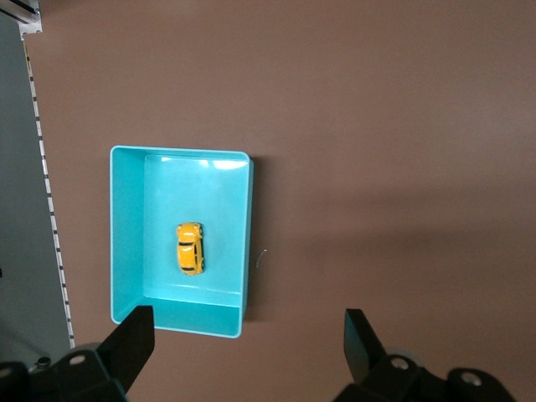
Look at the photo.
1. Determine the physical width of the car at pixel (188, 230). Report lengths in inches. Round it. Format: JSON
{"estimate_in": 2}
2. Tell me the distance from the viewpoint to the car at pixel (188, 230). Report lengths in inches. Round it. Format: JSON
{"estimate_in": 25}
3. What's the overall length of the car at pixel (188, 230)? Report lengths in inches. Round it. Format: JSON
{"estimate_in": 4}
